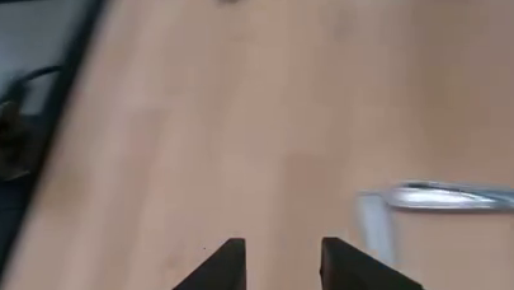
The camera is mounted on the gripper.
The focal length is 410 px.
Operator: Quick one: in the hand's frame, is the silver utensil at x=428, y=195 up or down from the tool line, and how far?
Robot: Down 3.3cm.
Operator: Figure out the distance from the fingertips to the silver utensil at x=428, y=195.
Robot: ~17.3cm.
